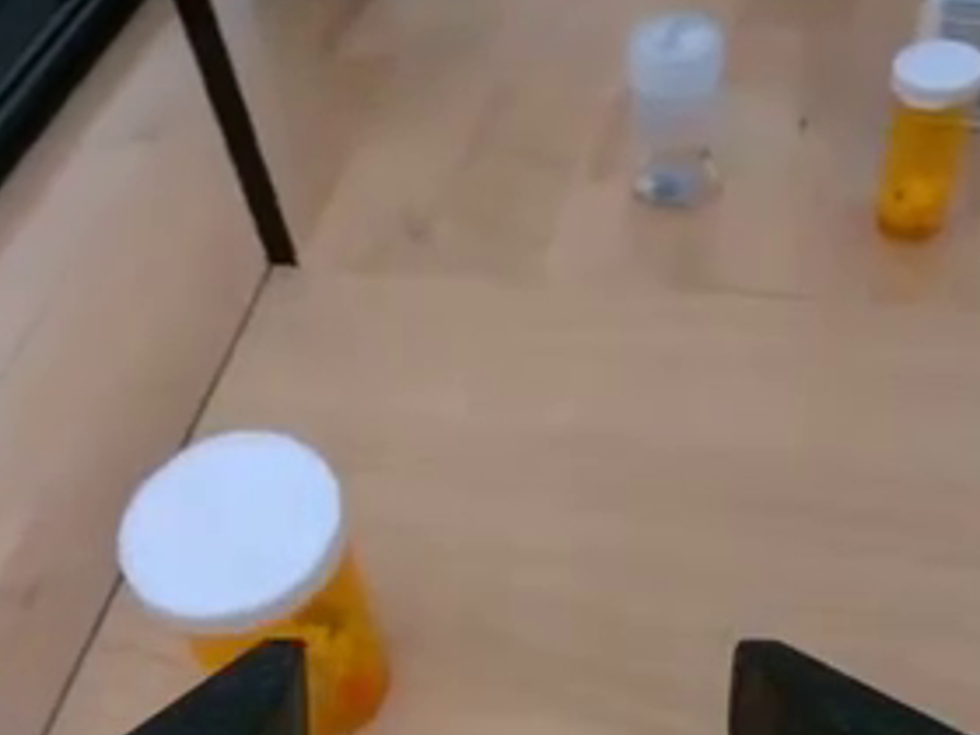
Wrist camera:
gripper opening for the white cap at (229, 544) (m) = 0.045
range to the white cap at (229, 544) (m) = 0.220
